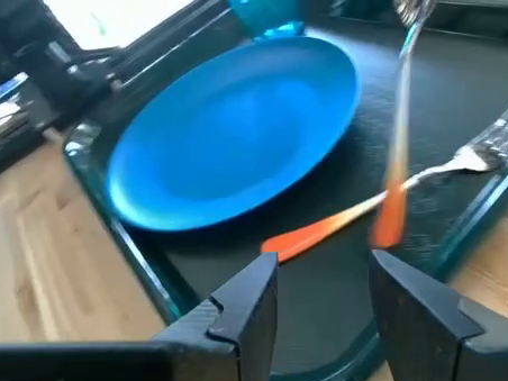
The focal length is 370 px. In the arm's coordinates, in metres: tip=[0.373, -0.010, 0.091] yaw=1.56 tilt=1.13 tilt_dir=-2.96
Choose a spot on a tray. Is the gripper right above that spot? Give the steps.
Tray: at (492, 46)
Going straight down, the gripper lands at: (389, 371)
Offset right in the image ≈ 0.130 m
Offset up in the image ≈ 0.243 m
Image right, in the arm's axes = (cos(yaw), sin(yaw)) = (cos(1.56), sin(1.56)) = (0.011, 1.000)
Image up, in the arm's axes = (-sin(yaw), cos(yaw)) = (-1.000, 0.011)
Move = offset right * image right + offset up * image up = 0.130 * (0.011, 1.000) + 0.243 * (-1.000, 0.011) = (-0.242, 0.133) m
Target = tip + move = (0.373, -0.010) + (-0.242, 0.133) = (0.131, 0.123) m
Length of the move = sqrt((-0.242)^2 + 0.133^2) = 0.276 m
Lined up (within 0.02 m)? 0.276 >= 0.02, so no
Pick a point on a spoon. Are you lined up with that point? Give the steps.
Spoon: at (388, 220)
Going straight down, the gripper lands at: (389, 371)
Offset right in the image ≈ 0.015 m
Offset up in the image ≈ 0.089 m
Image right, in the arm's axes = (cos(yaw), sin(yaw)) = (cos(1.56), sin(1.56)) = (0.011, 1.000)
Image up, in the arm's axes = (-sin(yaw), cos(yaw)) = (-1.000, 0.011)
Move = offset right * image right + offset up * image up = 0.015 * (0.011, 1.000) + 0.089 * (-1.000, 0.011) = (-0.089, 0.016) m
Target = tip + move = (0.373, -0.010) + (-0.089, 0.016) = (0.284, 0.006) m
Length of the move = sqrt((-0.089)^2 + 0.016^2) = 0.090 m
Lined up (within 0.02 m)? 0.090 >= 0.02, so no
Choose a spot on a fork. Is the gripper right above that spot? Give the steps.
Fork: at (484, 155)
Going straight down, the gripper lands at: (389, 371)
Offset right in the image ≈ 0.085 m
Offset up in the image ≈ 0.124 m
Image right, in the arm's axes = (cos(yaw), sin(yaw)) = (cos(1.56), sin(1.56)) = (0.011, 1.000)
Image up, in the arm's axes = (-sin(yaw), cos(yaw)) = (-1.000, 0.011)
Move = offset right * image right + offset up * image up = 0.085 * (0.011, 1.000) + 0.124 * (-1.000, 0.011) = (-0.123, 0.086) m
Target = tip + move = (0.373, -0.010) + (-0.123, 0.086) = (0.250, 0.076) m
Length of the move = sqrt((-0.123)^2 + 0.086^2) = 0.150 m
Lined up (within 0.02 m)? 0.150 >= 0.02, so no
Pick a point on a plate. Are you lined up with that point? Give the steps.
Plate: at (225, 139)
Going straight down, the gripper lands at: (389, 371)
Offset right in the image ≈ -0.113 m
Offset up in the image ≈ 0.216 m
Image right, in the arm's axes = (cos(yaw), sin(yaw)) = (cos(1.56), sin(1.56)) = (0.011, 1.000)
Image up, in the arm's axes = (-sin(yaw), cos(yaw)) = (-1.000, 0.011)
Move = offset right * image right + offset up * image up = -0.113 * (0.011, 1.000) + 0.216 * (-1.000, 0.011) = (-0.217, -0.111) m
Target = tip + move = (0.373, -0.010) + (-0.217, -0.111) = (0.156, -0.121) m
Length of the move = sqrt((-0.217)^2 + (-0.111)^2) = 0.244 m
Lined up (within 0.02 m)? 0.244 >= 0.02, so no
